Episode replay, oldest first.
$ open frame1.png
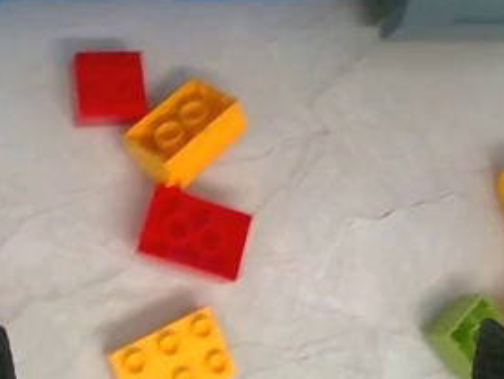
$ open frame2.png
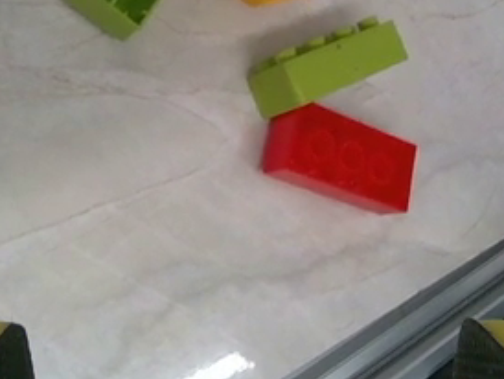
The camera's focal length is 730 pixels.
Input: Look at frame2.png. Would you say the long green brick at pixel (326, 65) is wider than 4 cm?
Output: no
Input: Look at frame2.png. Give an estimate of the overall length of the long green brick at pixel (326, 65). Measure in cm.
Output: 7.0 cm
